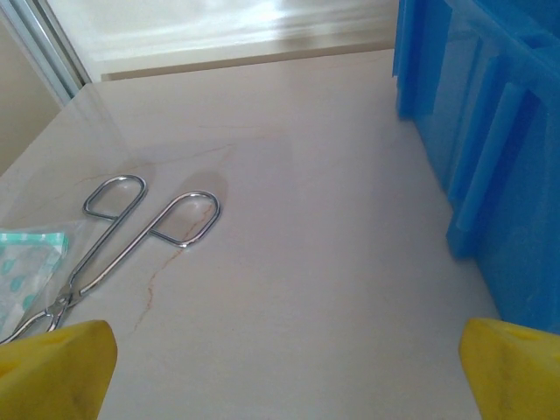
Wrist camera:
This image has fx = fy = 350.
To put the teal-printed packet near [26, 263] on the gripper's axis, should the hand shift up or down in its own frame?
down
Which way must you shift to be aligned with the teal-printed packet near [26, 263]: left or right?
left
